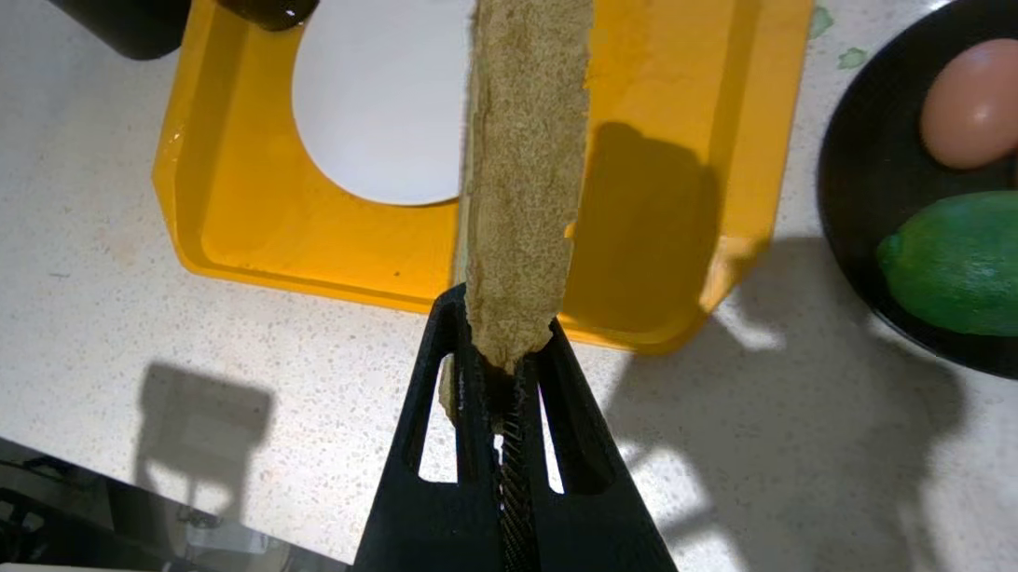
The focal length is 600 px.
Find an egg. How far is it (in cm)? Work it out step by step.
Pixel: (973, 109)
Opposite edges: (972, 47), (972, 167)
Span in pixels = 167 - 47 = 120 px
Actual span ~ 5.6 cm
Depth = focal length * actual span / span in pixels = 600 * 5.6 / 120 = 28.0 cm
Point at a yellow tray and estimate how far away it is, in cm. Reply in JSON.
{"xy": [695, 58], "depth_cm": 36.2}
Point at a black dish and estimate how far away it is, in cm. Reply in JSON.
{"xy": [882, 177], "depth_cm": 31.2}
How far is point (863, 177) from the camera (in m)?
0.314
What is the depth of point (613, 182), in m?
0.370
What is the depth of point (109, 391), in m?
0.493
